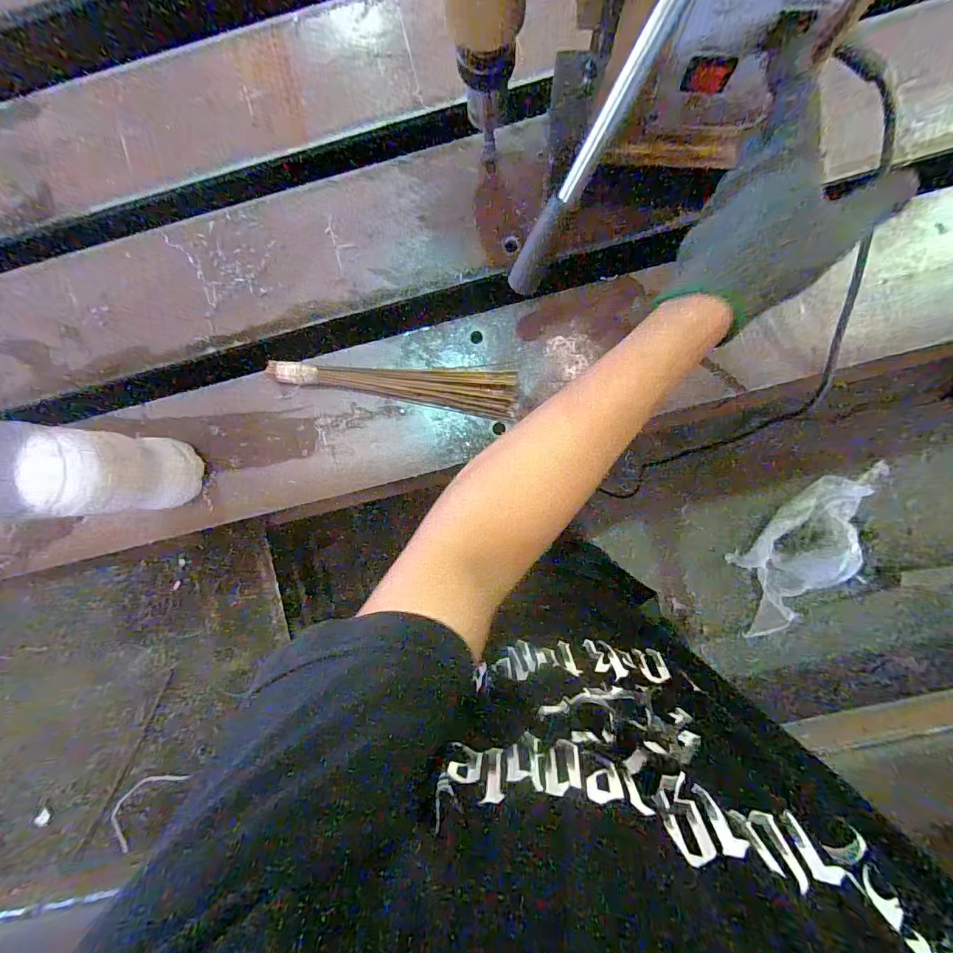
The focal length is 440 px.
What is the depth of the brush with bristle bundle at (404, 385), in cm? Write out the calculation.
Edges: (270, 378), (519, 390)
Actual span ≈ 26.1 cm
Apparent span = √((519 − 270)² + (390 − 378)²) = 249 px
Distance = focal length × actual span / apparent span = 440 × 26.1 / 249 = 46.1 cm
